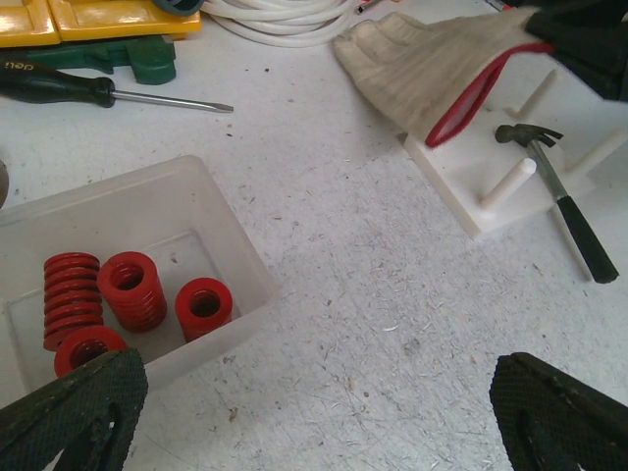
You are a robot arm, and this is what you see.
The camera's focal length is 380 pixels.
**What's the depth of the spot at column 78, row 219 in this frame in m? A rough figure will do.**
approximately 0.22 m

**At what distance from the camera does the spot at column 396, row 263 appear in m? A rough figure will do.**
approximately 0.30 m

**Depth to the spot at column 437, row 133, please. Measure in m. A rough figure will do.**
approximately 0.30 m

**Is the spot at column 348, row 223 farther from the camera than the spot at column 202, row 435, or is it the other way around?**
the spot at column 348, row 223

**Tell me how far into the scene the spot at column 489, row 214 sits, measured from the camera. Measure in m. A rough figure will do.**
approximately 0.33 m

